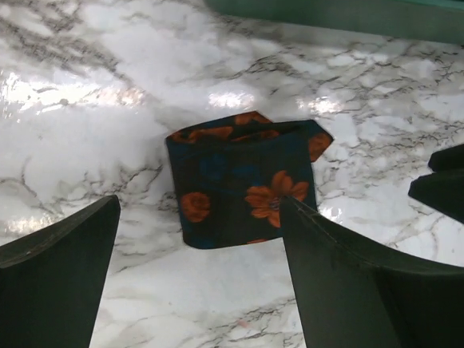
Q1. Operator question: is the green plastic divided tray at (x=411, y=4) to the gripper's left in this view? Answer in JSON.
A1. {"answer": false}

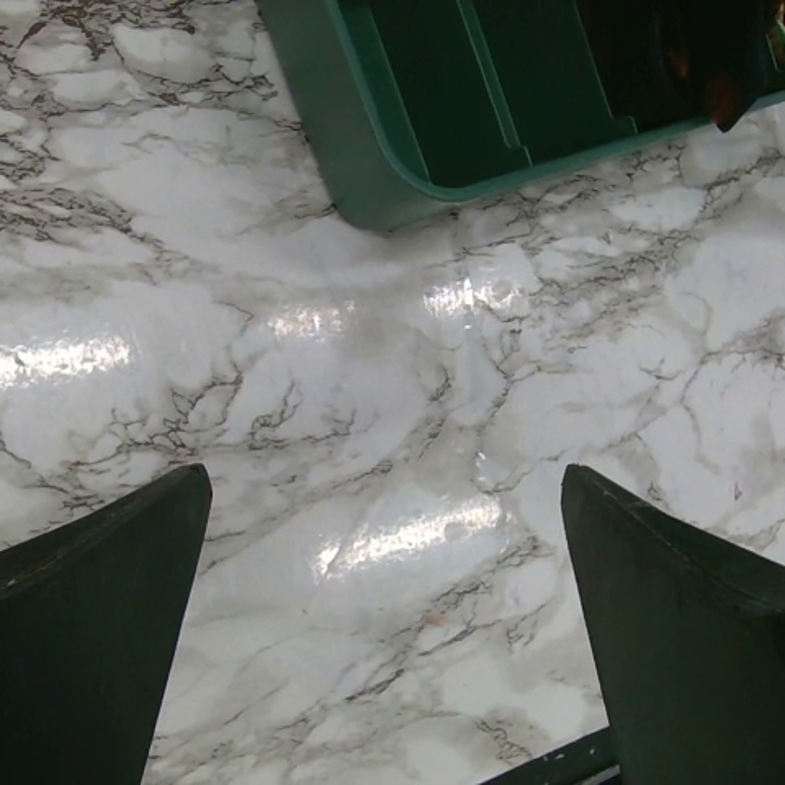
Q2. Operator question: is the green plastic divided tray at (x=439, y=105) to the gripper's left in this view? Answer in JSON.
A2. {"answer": false}

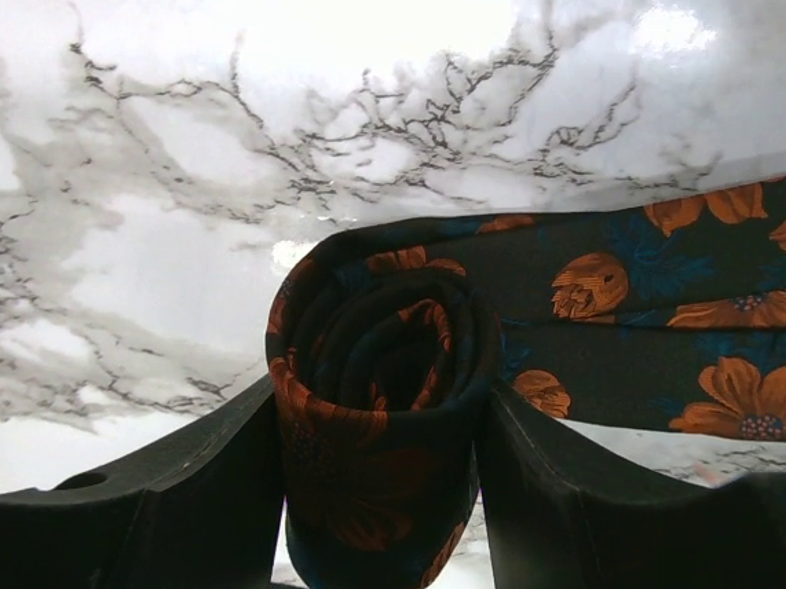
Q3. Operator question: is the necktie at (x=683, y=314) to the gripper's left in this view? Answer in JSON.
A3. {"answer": false}

